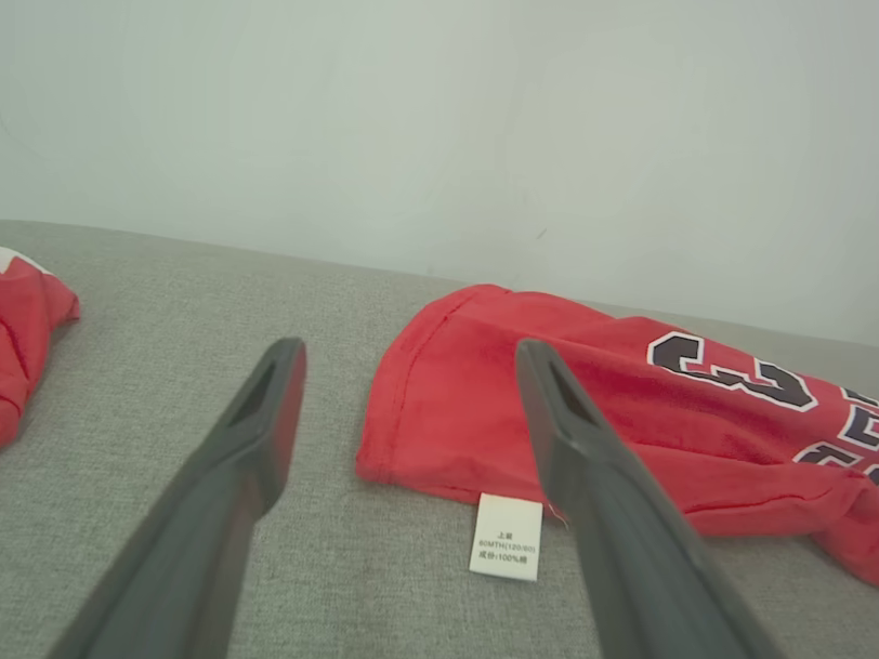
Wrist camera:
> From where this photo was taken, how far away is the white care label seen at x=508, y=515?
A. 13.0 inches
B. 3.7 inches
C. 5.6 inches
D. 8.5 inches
D
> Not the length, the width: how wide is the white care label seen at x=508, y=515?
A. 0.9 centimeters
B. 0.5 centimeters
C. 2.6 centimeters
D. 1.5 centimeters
C
